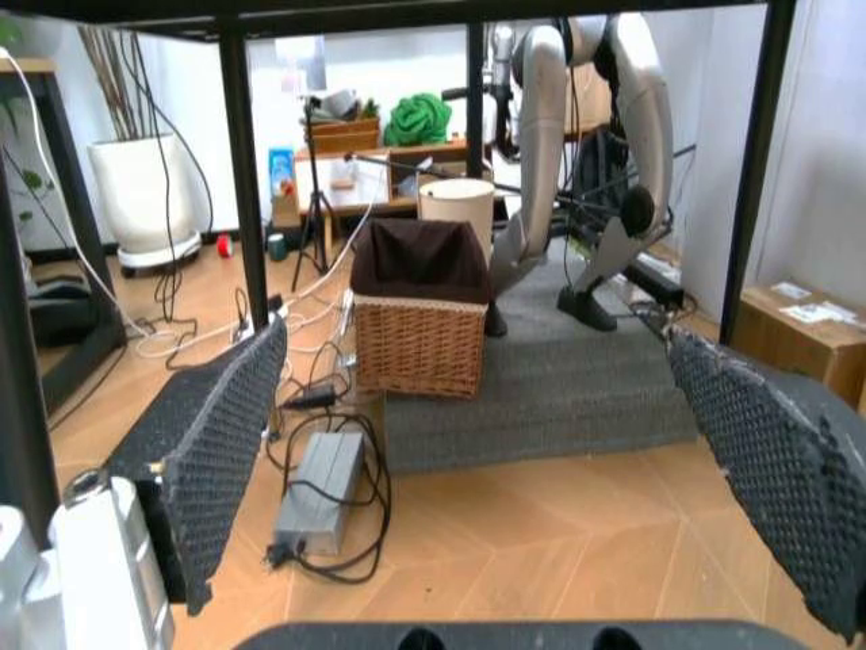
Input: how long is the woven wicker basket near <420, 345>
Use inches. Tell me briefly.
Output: Looks like 11.3 inches.
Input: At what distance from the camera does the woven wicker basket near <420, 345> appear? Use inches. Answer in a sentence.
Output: The woven wicker basket near <420, 345> sits about 39.8 inches away.
